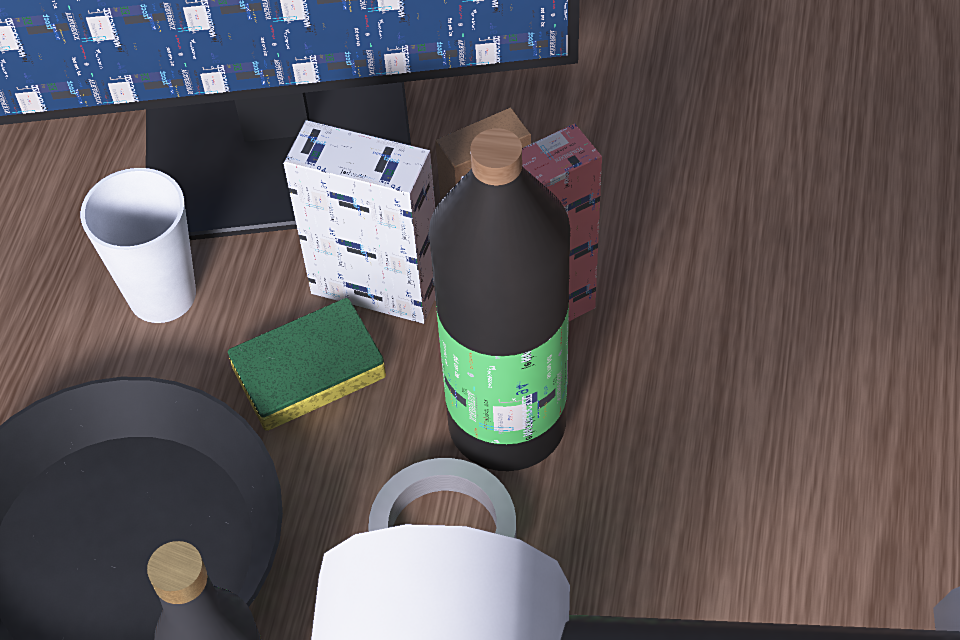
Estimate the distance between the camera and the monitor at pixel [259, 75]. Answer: 126 centimeters.
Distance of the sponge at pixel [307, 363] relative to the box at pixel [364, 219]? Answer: 12 centimeters.
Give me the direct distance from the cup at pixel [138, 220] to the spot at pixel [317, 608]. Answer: 69 centimeters.
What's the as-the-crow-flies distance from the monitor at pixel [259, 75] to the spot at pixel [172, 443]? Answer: 30 centimeters.
